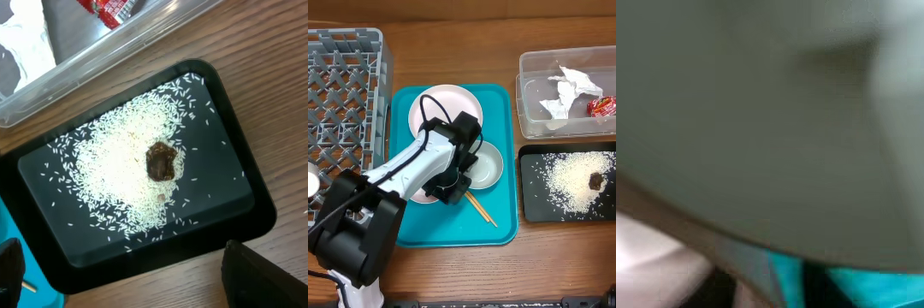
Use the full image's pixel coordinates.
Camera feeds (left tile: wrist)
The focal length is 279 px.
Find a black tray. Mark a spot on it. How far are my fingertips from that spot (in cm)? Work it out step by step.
Where the fingertips would meet: at (121, 254), depth ~ 9.5 cm
Black tray: at (236, 214), depth ~ 31.4 cm
Ahead = object depth - fingertip depth = 31.4 - 9.5 = 21.9 cm
Right of the fingertips ~ 13.1 cm
Down from the fingertips ~ 3.5 cm
Distance = sqrt(ahead**2 + right**2 + down**2) = sqrt(21.9**2 + 13.1**2 + 3.5**2) = 25.8 cm
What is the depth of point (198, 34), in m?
0.284
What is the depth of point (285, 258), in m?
0.315
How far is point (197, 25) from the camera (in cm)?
28.3
